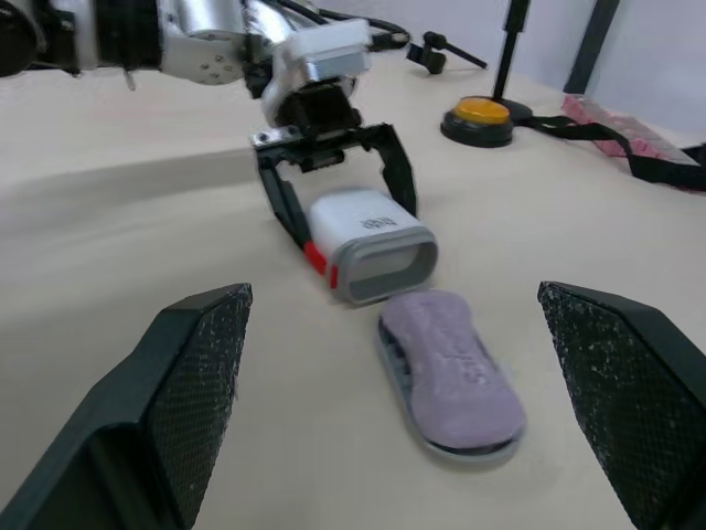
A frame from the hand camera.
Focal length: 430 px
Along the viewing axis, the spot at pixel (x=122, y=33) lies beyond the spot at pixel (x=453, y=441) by 9.4 cm.
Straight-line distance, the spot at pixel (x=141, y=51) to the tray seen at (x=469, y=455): 31.3 cm.
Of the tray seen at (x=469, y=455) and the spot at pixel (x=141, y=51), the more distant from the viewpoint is the spot at pixel (x=141, y=51).
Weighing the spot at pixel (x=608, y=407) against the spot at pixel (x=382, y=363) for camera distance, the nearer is the spot at pixel (x=608, y=407).
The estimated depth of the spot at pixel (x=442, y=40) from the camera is 64.3 cm.
